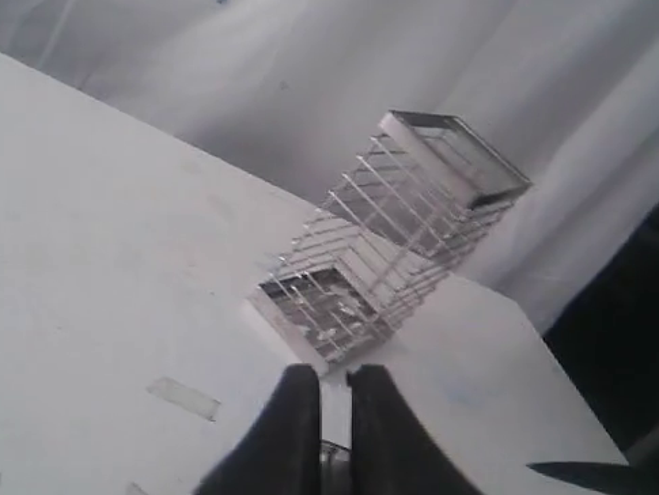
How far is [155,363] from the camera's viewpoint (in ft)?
1.453

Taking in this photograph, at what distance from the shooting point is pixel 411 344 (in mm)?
729

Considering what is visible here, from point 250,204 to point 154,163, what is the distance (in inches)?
4.69

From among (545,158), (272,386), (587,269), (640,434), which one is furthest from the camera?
(640,434)

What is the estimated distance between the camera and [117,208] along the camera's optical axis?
568mm

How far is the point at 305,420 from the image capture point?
9.5 centimetres

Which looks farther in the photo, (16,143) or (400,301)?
(400,301)

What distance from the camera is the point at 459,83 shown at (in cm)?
85.5

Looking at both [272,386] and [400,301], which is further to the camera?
[400,301]

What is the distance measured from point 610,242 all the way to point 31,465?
0.956 metres

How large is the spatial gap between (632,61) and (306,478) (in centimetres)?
93.3

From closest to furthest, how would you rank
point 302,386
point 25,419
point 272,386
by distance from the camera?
1. point 302,386
2. point 25,419
3. point 272,386

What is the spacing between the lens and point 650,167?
1.000m

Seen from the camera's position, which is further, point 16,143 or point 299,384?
point 16,143

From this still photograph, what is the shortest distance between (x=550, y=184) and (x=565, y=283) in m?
0.208

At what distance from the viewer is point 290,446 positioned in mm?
88

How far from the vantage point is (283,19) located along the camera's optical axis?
0.756m

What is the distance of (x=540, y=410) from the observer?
32.27 inches

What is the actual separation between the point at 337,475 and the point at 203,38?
50.4cm

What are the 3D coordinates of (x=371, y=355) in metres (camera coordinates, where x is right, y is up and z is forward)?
(0.041, -0.104, 0.646)

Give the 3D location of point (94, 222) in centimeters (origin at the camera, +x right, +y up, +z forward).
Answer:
(-18.5, 2.0, 52.9)

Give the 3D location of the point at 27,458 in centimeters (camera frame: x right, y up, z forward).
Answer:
(-14.8, -10.4, 33.3)

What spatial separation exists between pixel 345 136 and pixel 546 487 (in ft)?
1.528
